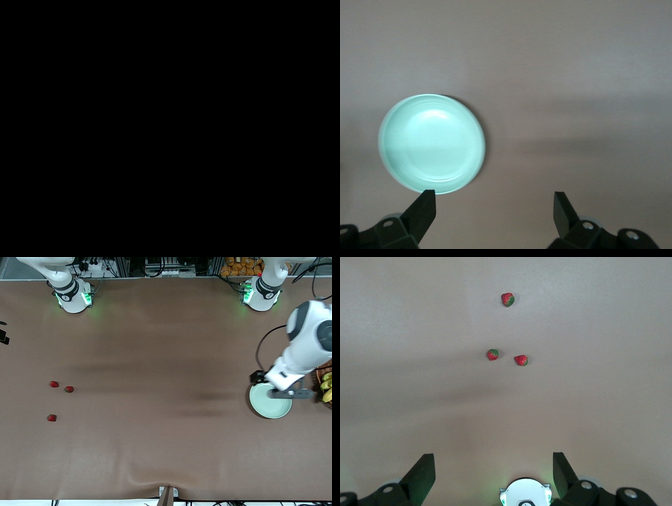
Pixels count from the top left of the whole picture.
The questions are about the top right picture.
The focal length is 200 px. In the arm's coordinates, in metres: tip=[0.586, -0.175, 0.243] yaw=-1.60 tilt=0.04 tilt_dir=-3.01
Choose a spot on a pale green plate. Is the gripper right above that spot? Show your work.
Pale green plate: at (432, 143)
Spot straight below the gripper: (501, 142)
Error right in the image ≈ -0.141 m
Error up in the image ≈ -0.002 m
Image right, in the arm's axes = (cos(yaw), sin(yaw)) = (cos(-1.60), sin(-1.60)) = (-0.029, -1.000)
Image up, in the arm's axes = (-sin(yaw), cos(yaw)) = (1.000, -0.029)
Move = error right × image right + error up × image up = -0.141 × (-0.029, -1.000) + (-0.002) × (1.000, -0.029) = (0.002, 0.141) m
Goal = tip + move = (0.586, -0.175) + (0.002, 0.141) = (0.588, -0.034) m
Distance to move = √(0.002² + 0.141²) = 0.141 m
Lined up (within 0.02 m)? 0.141 ≥ 0.02, so no
